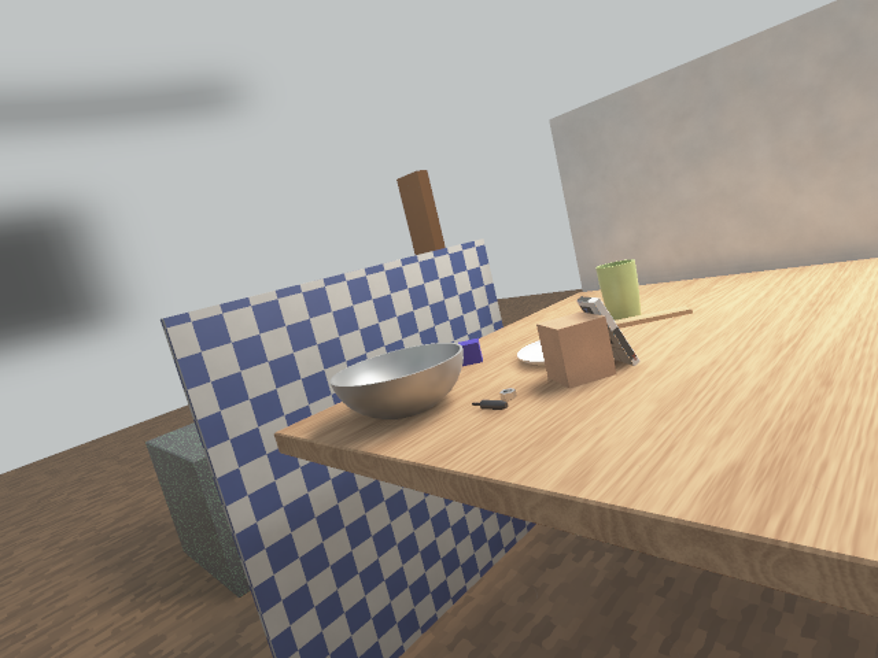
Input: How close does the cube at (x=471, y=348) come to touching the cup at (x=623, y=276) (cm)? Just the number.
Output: 21.6
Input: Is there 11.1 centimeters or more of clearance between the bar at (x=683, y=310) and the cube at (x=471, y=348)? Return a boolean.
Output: True
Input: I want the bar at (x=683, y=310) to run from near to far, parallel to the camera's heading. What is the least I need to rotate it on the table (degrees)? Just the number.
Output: 81
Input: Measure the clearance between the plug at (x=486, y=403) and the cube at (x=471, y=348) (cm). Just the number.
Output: 19.8
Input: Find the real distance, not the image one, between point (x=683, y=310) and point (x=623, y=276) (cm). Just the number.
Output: 10.0
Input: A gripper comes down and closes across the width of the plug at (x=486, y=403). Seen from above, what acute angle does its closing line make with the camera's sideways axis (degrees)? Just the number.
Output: 47
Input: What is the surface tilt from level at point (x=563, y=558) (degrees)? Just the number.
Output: 0
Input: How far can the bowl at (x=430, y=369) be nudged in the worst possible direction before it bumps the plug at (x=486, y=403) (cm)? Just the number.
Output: 3.3
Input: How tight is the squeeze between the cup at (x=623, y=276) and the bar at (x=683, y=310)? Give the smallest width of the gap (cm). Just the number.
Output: 1.3
